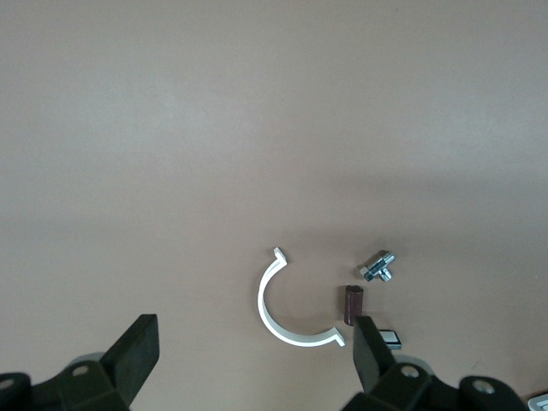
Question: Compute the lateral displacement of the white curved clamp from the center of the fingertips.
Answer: 3.9 cm to the right

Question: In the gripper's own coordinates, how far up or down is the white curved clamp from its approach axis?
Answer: 19.2 cm down

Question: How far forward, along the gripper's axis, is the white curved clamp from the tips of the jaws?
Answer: 38.4 cm

